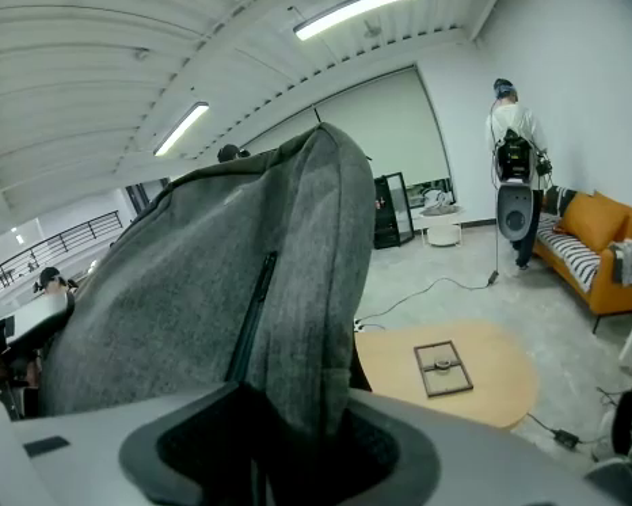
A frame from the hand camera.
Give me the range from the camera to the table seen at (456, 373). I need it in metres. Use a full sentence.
The table seen at (456, 373) is at a depth of 0.50 m.
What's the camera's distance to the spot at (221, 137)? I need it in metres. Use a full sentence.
From the viewpoint of this photo, the spot at (221, 137) is 3.36 m away.
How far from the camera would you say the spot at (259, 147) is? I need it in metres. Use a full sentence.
Along the camera's viewing axis, the spot at (259, 147) is 3.46 m out.
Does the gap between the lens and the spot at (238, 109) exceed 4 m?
Nope
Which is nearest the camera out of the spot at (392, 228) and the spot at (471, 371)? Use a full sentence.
Between the spot at (392, 228) and the spot at (471, 371), the one more in the foreground is the spot at (471, 371).
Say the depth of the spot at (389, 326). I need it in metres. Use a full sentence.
Measured from the camera, the spot at (389, 326) is 1.42 m away.
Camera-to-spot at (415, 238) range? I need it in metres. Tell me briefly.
The spot at (415, 238) is at a depth of 2.87 m.
